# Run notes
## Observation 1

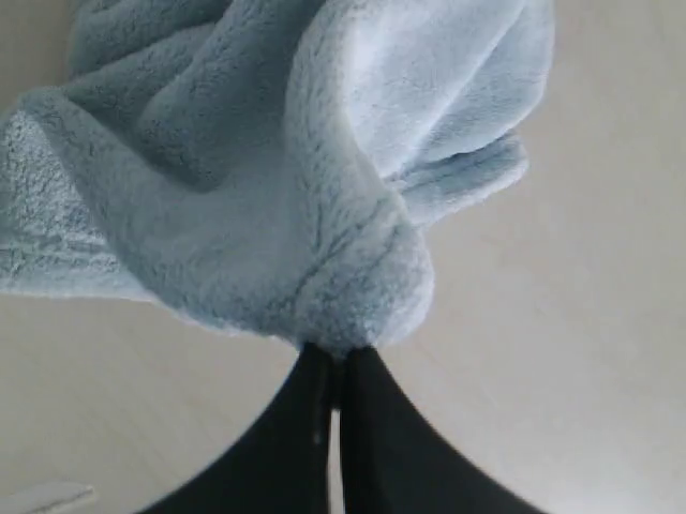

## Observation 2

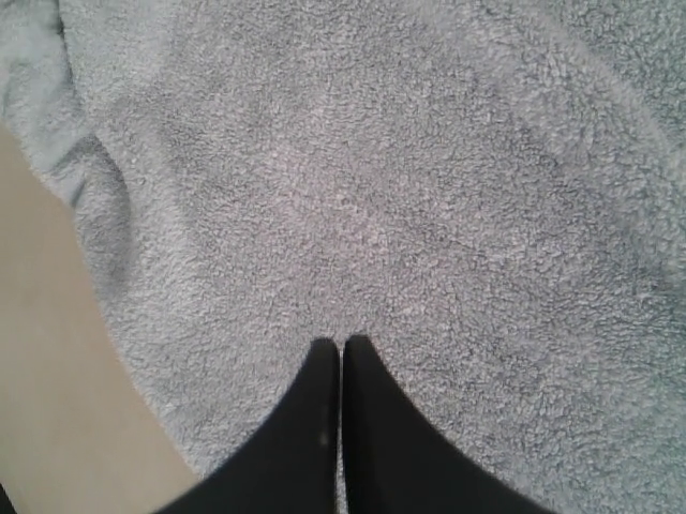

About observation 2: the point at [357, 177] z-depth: 227 mm
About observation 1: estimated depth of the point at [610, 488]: 371 mm
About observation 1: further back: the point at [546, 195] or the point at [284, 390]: The point at [546, 195]
